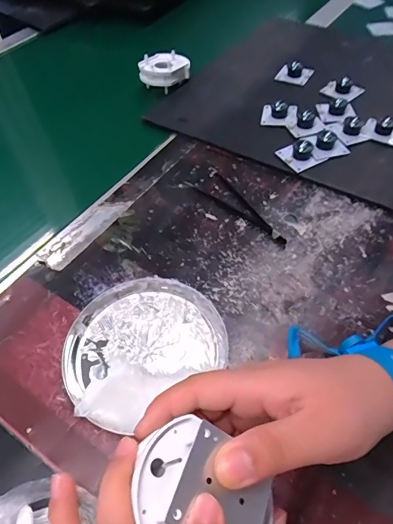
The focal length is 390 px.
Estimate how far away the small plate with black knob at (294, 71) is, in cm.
55.9
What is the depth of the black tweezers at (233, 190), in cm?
41.4
